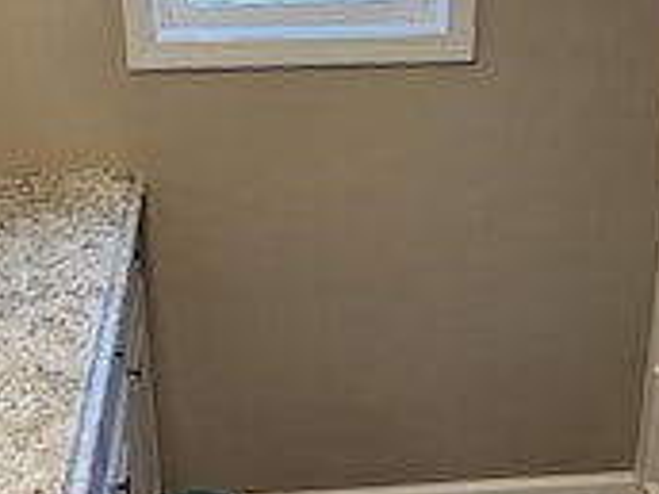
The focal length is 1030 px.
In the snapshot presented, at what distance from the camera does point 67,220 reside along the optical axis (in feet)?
5.93

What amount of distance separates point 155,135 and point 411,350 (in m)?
0.73

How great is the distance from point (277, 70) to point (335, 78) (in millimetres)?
114

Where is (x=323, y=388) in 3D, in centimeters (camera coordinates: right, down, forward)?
(-2, 30, 229)

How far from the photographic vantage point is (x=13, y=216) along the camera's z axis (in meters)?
1.82

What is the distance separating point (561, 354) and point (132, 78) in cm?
111

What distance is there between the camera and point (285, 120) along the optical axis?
2010mm

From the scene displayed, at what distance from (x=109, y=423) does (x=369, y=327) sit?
859mm

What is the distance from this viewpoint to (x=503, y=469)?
8.02 feet

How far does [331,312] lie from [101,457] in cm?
91

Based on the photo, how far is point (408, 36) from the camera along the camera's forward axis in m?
1.97

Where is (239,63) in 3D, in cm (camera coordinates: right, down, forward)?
(-18, -36, 194)

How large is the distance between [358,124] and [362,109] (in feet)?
0.11

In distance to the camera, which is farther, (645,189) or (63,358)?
(645,189)

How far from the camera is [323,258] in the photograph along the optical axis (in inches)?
84.7

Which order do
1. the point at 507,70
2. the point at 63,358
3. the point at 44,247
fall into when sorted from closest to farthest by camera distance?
the point at 63,358, the point at 44,247, the point at 507,70

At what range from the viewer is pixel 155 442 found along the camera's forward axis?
2.23m

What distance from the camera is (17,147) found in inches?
77.9

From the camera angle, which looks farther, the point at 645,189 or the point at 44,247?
the point at 645,189

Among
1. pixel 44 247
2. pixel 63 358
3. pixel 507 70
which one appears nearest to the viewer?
pixel 63 358

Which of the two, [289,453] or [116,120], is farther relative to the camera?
[289,453]

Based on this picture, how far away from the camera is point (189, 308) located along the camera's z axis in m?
2.17

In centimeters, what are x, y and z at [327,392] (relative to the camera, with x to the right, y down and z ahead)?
(-1, 31, 230)
